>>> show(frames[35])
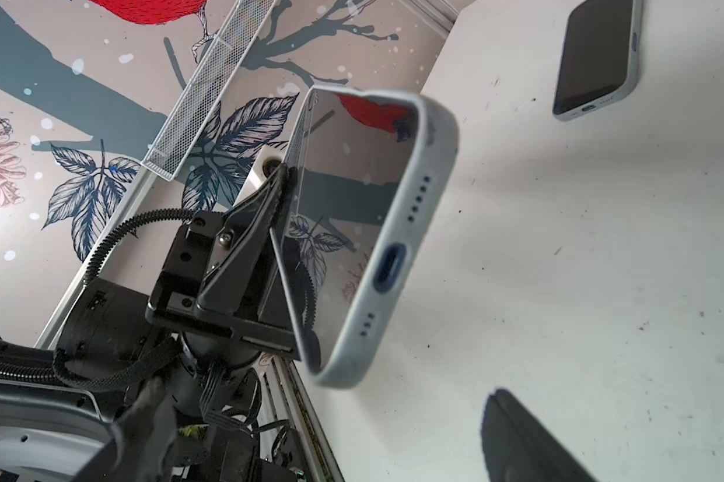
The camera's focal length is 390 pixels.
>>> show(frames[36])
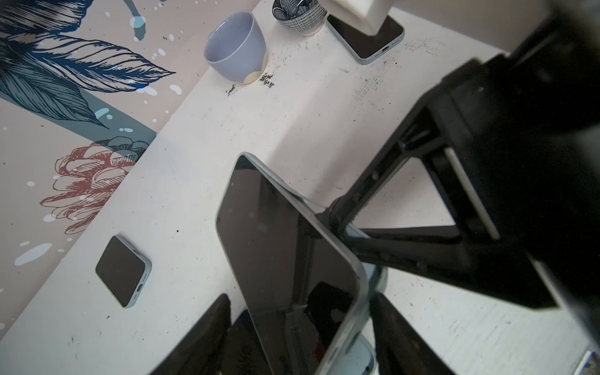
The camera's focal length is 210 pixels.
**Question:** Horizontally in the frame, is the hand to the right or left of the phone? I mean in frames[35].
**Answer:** left

